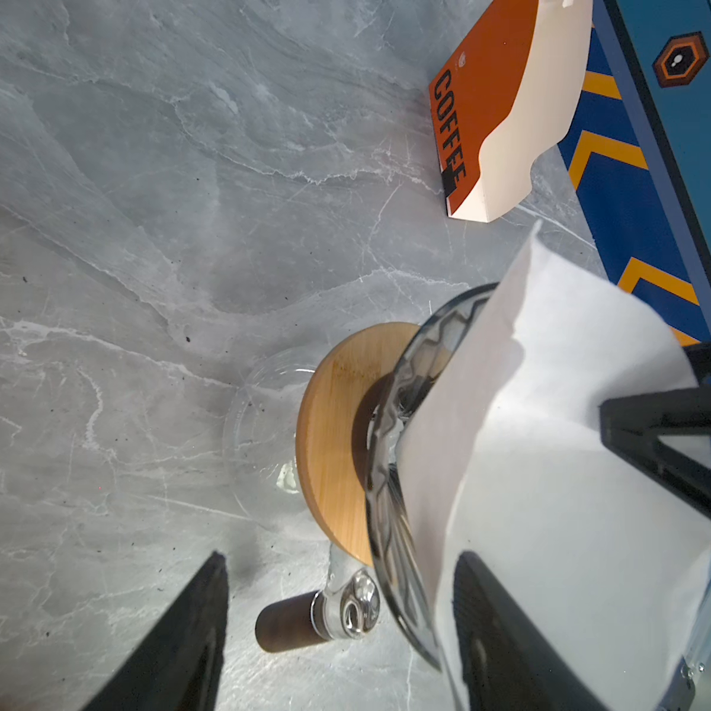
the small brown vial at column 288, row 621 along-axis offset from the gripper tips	6.1 cm.
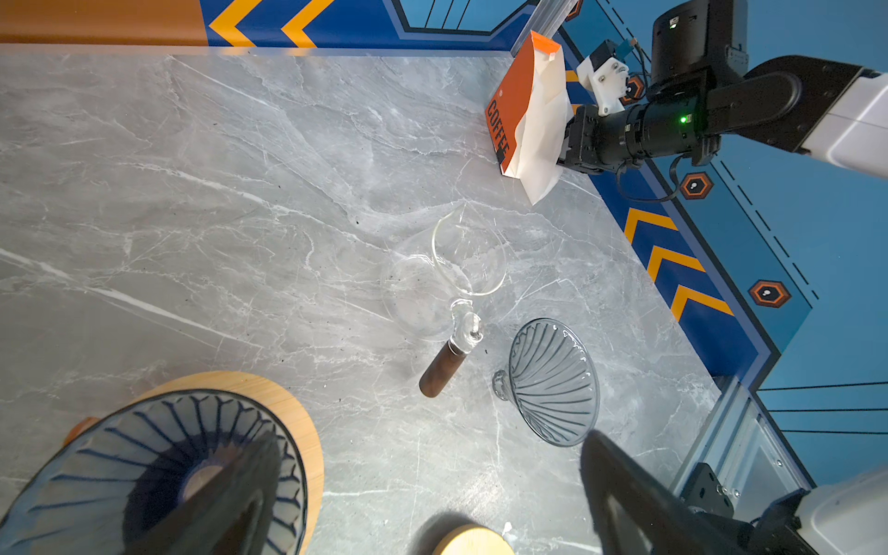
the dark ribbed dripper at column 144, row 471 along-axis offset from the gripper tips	3.2 cm.
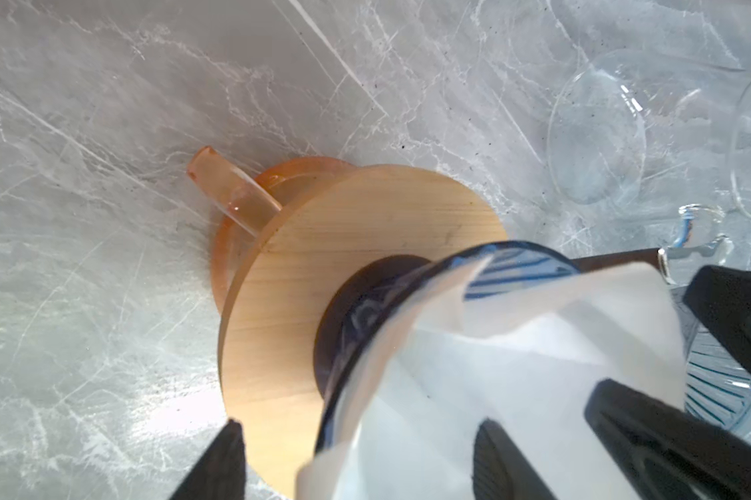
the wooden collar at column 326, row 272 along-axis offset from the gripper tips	6.0 cm.
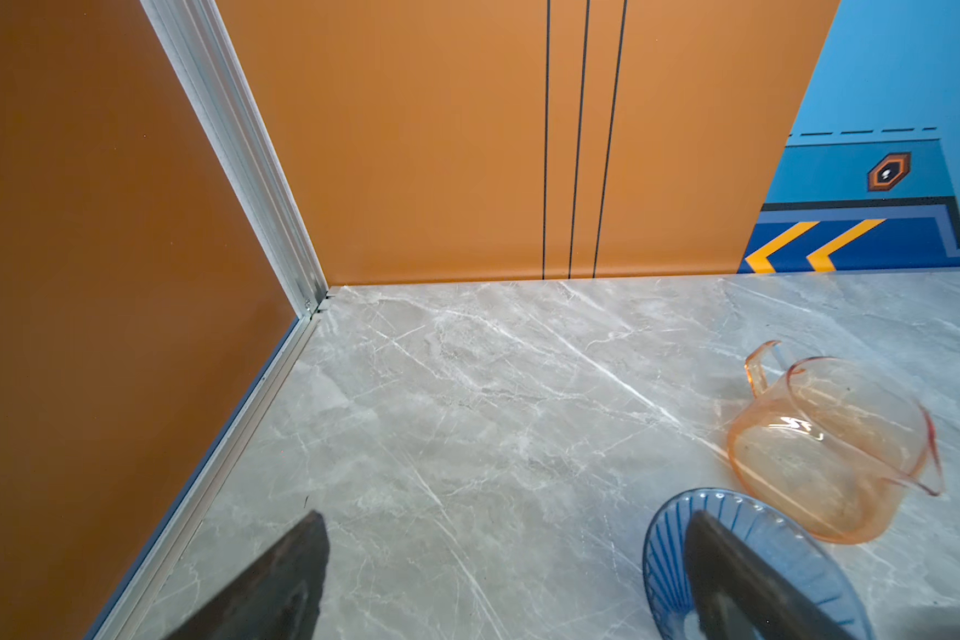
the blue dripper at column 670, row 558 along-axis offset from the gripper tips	5.8 cm.
